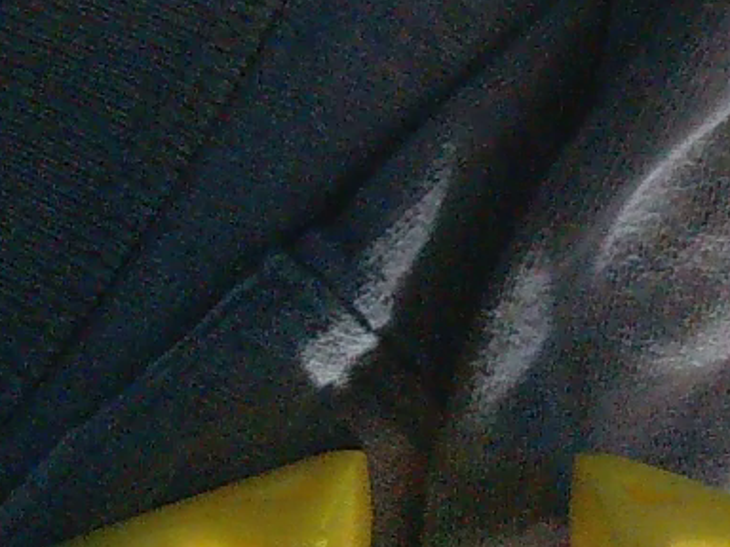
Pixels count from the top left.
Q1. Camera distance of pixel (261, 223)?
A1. 8.3 cm.

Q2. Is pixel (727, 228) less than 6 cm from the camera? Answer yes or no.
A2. No.

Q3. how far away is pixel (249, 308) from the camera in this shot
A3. 8.2 cm.

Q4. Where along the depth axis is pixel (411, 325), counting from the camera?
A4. 8.7 cm.

